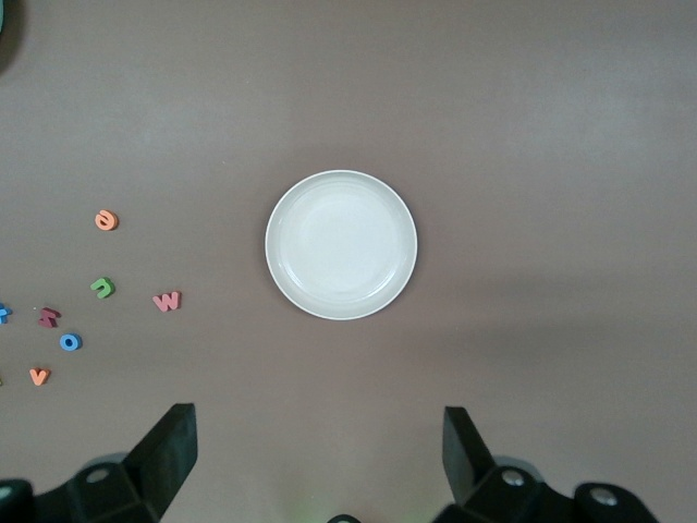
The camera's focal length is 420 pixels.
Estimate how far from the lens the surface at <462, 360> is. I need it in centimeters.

60.5 cm

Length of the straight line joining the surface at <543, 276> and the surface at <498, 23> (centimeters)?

33.5 cm

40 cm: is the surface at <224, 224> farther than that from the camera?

yes

